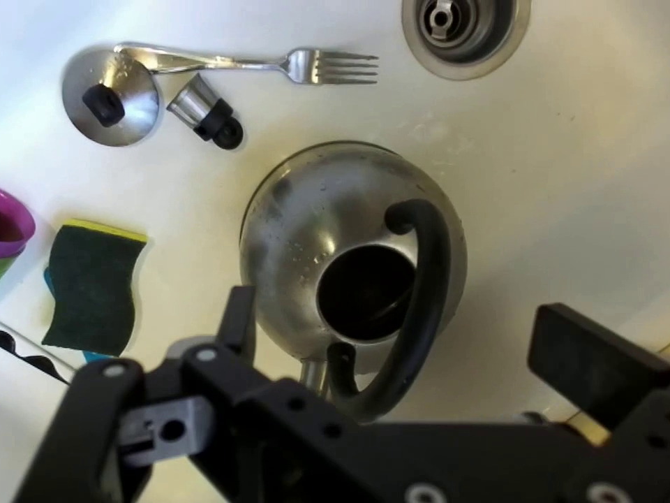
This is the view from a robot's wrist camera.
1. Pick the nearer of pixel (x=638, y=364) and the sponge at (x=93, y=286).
Pixel (x=638, y=364)
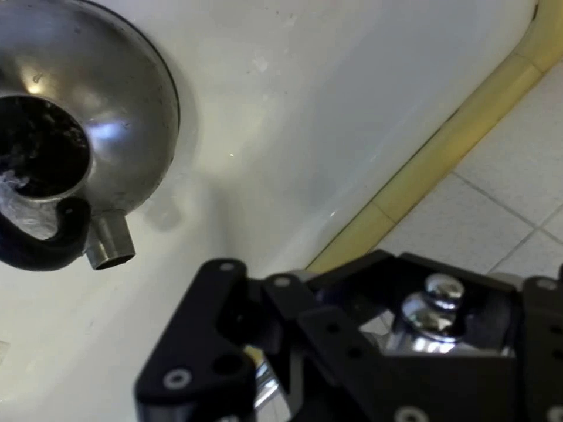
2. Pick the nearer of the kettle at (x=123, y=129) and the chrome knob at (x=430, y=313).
The chrome knob
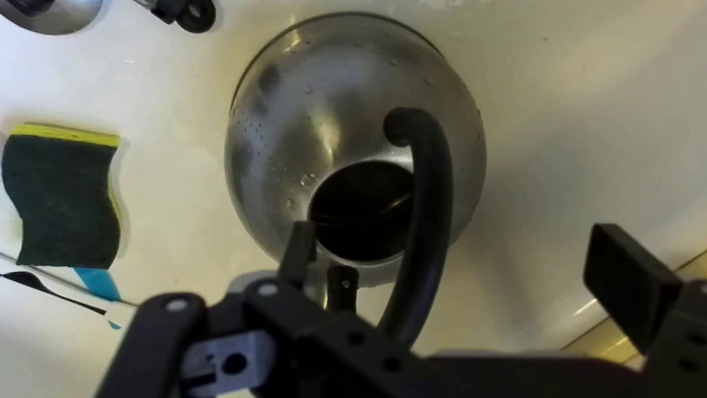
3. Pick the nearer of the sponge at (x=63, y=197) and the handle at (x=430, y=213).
The handle
